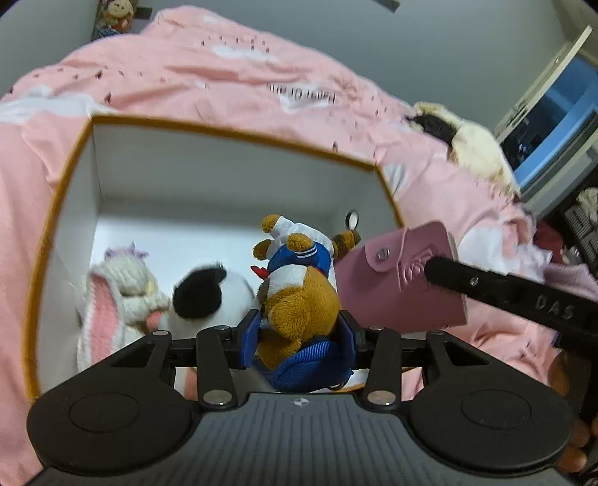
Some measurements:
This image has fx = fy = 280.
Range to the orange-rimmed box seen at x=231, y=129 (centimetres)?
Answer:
Around 21.5 centimetres.
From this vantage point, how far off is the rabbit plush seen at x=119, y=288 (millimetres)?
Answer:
Around 147 millimetres.
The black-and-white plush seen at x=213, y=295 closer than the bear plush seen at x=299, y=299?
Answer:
No.
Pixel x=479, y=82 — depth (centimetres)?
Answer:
Around 156.9 centimetres.
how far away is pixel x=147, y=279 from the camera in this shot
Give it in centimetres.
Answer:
Around 17.0 centimetres.
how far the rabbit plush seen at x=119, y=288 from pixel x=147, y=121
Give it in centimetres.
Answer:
Around 13.1 centimetres.
